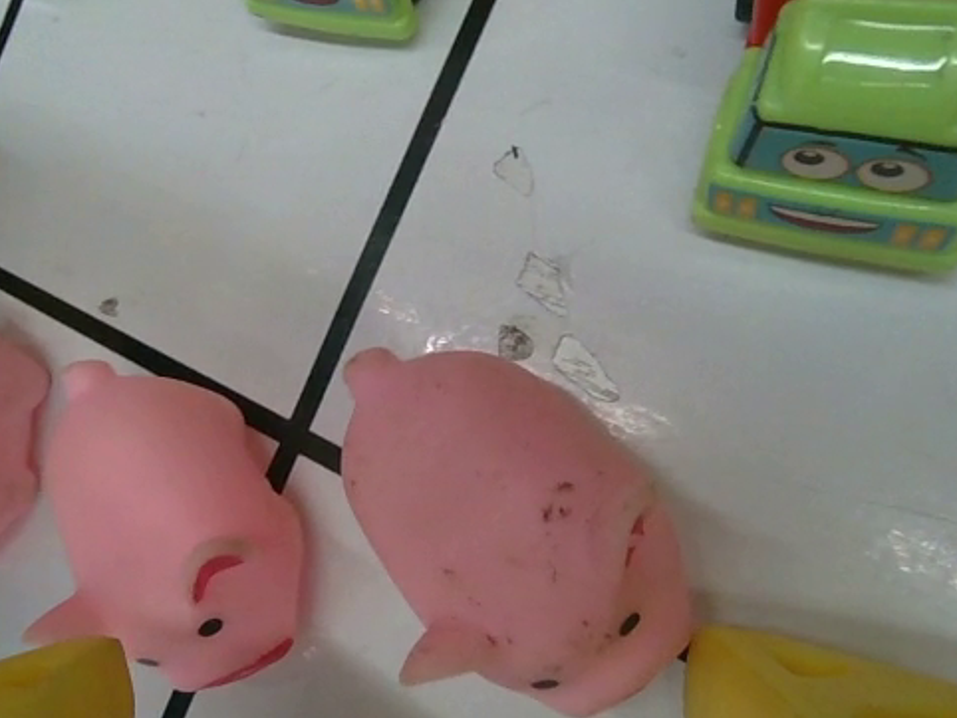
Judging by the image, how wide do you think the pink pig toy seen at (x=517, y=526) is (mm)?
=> About 33 mm
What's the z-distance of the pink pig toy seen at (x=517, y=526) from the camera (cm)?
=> About 8.5 cm
